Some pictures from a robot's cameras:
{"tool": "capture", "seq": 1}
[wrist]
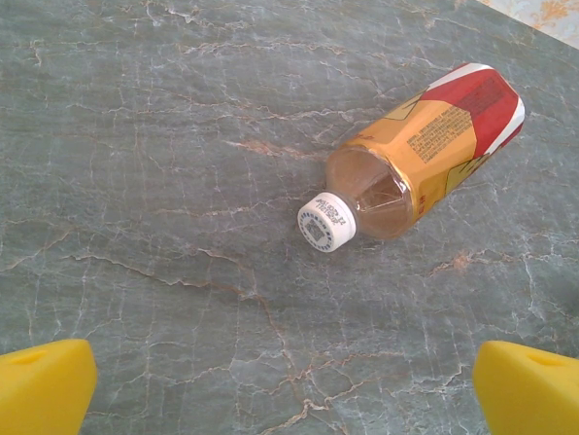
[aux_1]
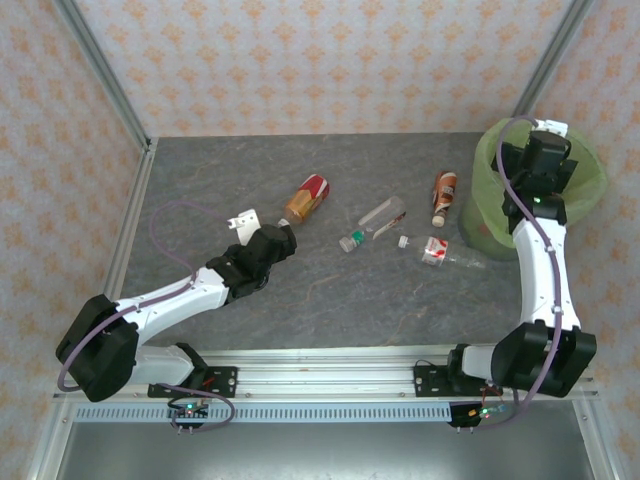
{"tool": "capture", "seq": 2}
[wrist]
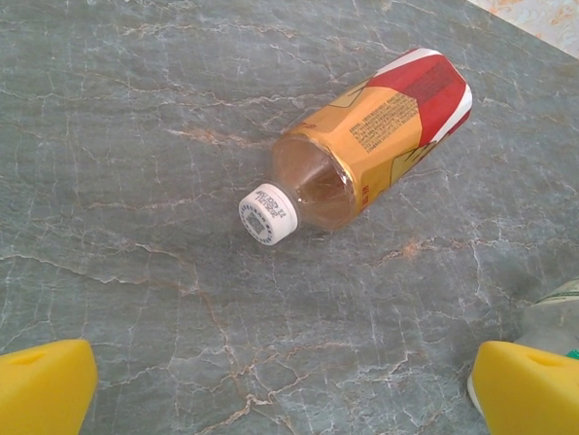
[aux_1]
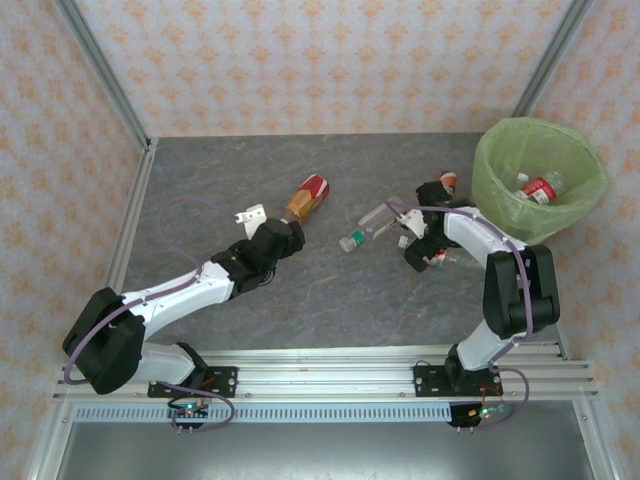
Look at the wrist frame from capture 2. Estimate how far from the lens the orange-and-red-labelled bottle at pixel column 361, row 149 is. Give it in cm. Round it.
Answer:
21 cm.
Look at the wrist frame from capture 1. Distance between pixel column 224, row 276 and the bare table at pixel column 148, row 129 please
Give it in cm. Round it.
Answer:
Roughly 11 cm.
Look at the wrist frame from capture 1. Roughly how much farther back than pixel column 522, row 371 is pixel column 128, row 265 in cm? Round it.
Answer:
My estimate is 13 cm.
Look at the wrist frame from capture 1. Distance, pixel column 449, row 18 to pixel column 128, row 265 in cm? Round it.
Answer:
About 41 cm, straight-line.
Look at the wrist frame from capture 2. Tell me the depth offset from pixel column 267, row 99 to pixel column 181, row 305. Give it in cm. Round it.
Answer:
Close to -8 cm.
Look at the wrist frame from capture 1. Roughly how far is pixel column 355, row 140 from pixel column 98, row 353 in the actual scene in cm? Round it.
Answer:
I'd say 18 cm.
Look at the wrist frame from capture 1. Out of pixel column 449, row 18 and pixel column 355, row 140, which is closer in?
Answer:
Pixel column 355, row 140 is nearer the lens.
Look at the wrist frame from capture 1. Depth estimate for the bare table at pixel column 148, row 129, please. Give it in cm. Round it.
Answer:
The bare table at pixel column 148, row 129 sits about 24 cm away.
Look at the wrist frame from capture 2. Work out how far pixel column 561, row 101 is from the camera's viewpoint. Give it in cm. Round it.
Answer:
I'd say 44 cm.
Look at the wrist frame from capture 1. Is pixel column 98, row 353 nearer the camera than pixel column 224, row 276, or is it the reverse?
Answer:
Pixel column 98, row 353 is closer.
